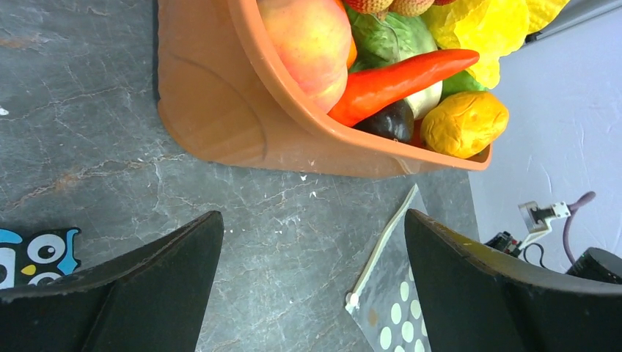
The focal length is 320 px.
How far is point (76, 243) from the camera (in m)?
0.218
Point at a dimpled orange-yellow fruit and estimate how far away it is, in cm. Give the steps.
Location: (465, 122)
Edge pixels: (443, 100), (485, 147)
Apparent span = √((485 − 443)² + (147 − 100)²) = 63 px
Physical span ≈ 6.1 cm
Depth = focal length × physical span / apparent span = 320 × 6.1 / 63 = 31.0 cm
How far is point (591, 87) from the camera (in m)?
0.692
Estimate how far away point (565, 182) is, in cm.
71.2
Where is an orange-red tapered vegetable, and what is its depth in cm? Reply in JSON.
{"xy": [378, 86], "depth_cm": 23.6}
